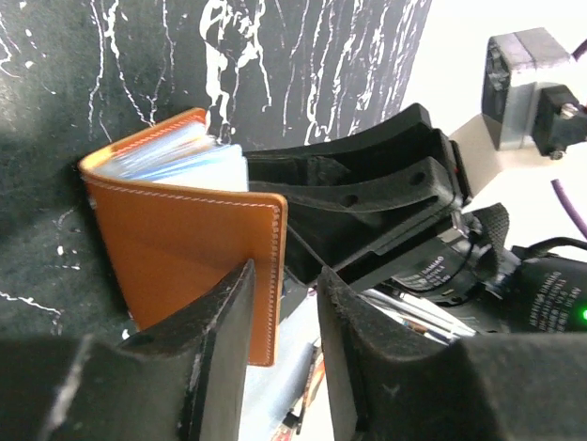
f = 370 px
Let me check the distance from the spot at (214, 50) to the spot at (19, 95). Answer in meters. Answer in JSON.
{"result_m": 0.099}
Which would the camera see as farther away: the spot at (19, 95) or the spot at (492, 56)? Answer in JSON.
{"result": "spot at (492, 56)"}
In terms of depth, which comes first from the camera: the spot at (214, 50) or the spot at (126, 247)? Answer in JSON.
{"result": "spot at (126, 247)"}
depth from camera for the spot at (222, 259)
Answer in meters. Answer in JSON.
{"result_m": 0.147}
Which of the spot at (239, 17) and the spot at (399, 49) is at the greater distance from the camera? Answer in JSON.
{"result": "spot at (399, 49)"}
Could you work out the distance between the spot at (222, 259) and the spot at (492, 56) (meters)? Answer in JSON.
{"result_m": 0.145}
